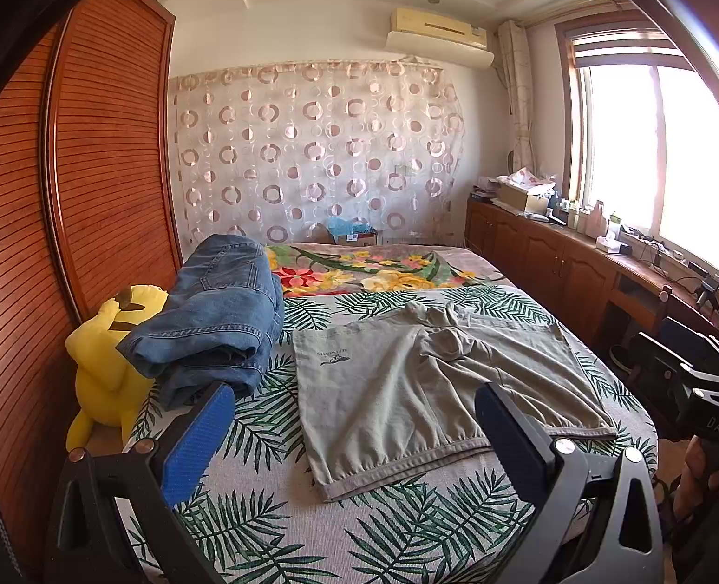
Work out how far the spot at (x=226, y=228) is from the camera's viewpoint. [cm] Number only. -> 198
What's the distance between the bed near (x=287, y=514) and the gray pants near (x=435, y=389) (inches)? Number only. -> 8
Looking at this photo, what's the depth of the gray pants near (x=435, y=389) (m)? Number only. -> 0.31
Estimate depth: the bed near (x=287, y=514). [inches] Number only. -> 7
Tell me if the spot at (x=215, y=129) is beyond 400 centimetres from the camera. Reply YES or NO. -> NO
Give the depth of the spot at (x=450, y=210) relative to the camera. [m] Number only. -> 2.17
